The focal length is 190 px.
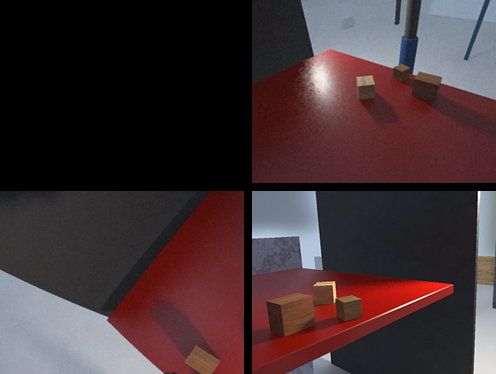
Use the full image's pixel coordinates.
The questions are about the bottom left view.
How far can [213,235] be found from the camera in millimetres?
525

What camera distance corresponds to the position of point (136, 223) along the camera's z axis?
53.5cm

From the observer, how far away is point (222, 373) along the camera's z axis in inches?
15.10

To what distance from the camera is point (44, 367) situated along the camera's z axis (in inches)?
59.02

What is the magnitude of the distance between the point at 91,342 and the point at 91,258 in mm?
1012

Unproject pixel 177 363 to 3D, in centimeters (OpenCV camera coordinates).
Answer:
(13.8, 20.8, 44.6)

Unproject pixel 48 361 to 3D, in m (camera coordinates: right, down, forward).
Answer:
(-0.658, 0.670, 1.499)

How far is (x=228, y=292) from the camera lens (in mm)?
447

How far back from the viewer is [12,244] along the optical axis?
0.33 metres

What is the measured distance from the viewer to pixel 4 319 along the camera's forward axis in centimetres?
205.5

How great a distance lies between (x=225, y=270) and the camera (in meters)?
0.47

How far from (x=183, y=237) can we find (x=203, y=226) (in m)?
0.08
